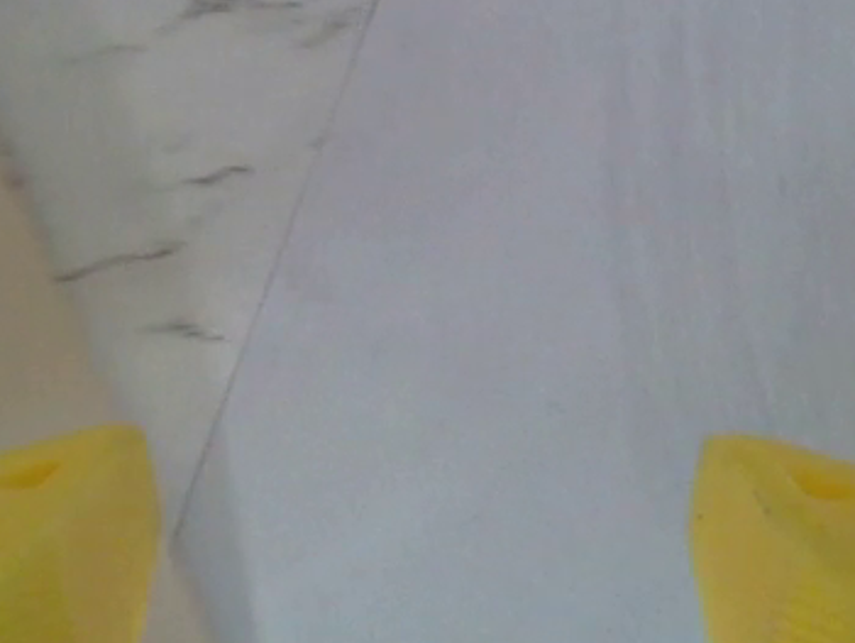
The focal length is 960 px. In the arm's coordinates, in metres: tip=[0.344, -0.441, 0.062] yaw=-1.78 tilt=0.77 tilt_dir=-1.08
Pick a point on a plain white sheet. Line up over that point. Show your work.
Plain white sheet: at (665, 140)
Spot straight below the gripper: (229, 380)
Offset right in the image ~ 0.087 m
Offset up in the image ~ 0.033 m
Image right, in the arm's axes = (cos(yaw), sin(yaw)) = (cos(-1.78), sin(-1.78)) = (-0.208, -0.978)
Image up, in the arm's axes = (-sin(yaw), cos(yaw)) = (0.978, -0.208)
Move = offset right * image right + offset up * image up = 0.087 * (-0.208, -0.978) + 0.033 * (0.978, -0.208) = (0.014, -0.092) m
Goal = tip + move = (0.344, -0.441) + (0.014, -0.092) = (0.358, -0.533) m
Length of the move = sqrt(0.014**2 + (-0.092)**2) = 0.093 m
Lined up before moving (within 0.02 m)? 0.093 >= 0.02, so no
